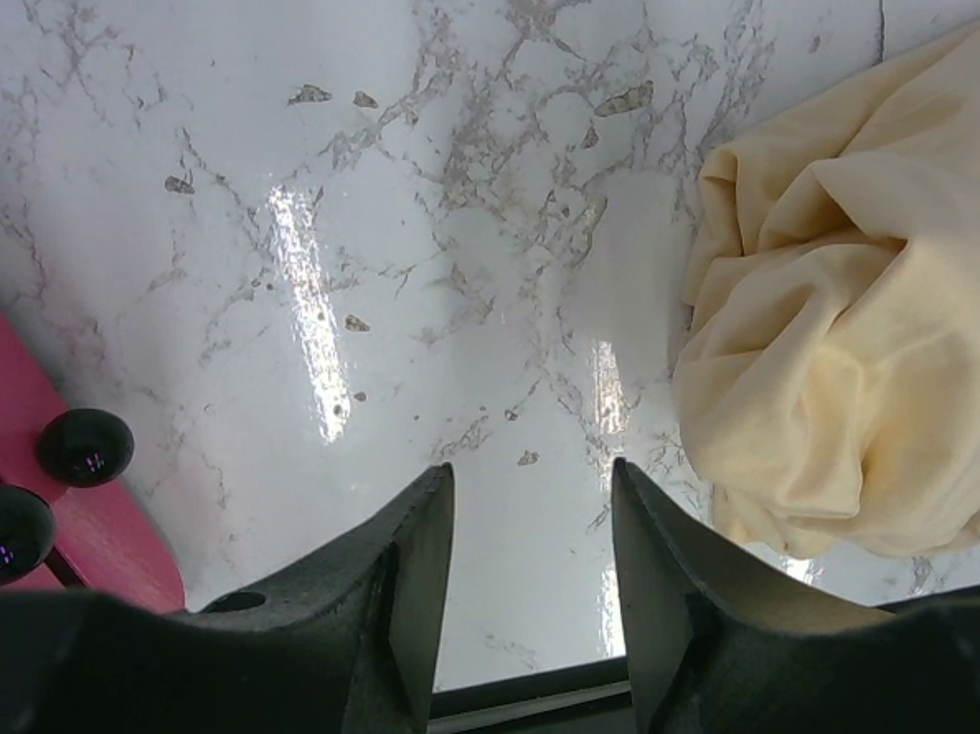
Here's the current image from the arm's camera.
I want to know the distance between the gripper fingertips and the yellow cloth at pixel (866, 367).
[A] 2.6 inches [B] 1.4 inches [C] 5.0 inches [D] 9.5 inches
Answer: [C] 5.0 inches
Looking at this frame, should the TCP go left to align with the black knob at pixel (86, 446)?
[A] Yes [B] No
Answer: [A] Yes
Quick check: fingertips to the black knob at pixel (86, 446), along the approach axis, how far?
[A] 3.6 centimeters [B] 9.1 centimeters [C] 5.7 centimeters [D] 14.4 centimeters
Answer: [C] 5.7 centimeters
